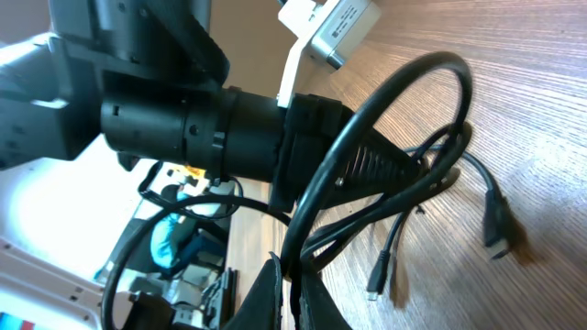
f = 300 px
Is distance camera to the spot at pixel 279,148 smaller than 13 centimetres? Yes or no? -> No
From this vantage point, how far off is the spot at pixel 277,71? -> About 77.2 centimetres
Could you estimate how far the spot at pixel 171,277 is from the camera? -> About 248.0 centimetres
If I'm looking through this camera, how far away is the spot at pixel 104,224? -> About 275.6 centimetres
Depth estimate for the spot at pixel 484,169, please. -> About 23.0 centimetres
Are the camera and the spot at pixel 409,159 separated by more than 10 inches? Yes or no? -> No
